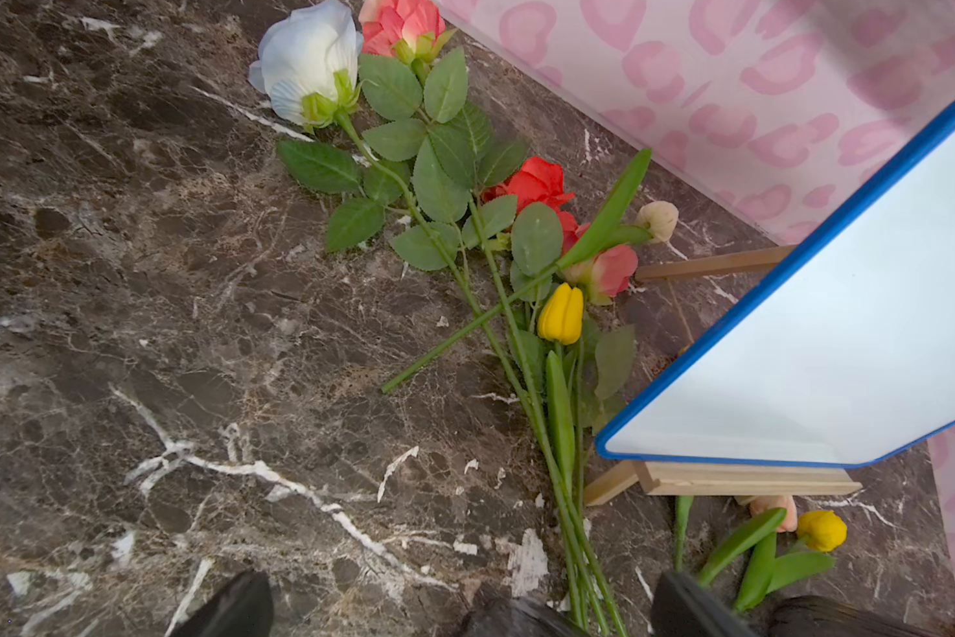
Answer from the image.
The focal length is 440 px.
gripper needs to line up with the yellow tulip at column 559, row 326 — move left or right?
right
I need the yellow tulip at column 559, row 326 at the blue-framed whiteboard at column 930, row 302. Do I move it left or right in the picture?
right
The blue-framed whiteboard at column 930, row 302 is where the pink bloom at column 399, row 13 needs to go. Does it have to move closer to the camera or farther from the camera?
closer
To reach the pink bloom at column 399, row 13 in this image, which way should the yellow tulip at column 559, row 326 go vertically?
up
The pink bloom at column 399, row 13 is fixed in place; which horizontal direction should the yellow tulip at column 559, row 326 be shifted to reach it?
left
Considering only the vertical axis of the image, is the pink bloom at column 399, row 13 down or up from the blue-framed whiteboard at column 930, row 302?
up
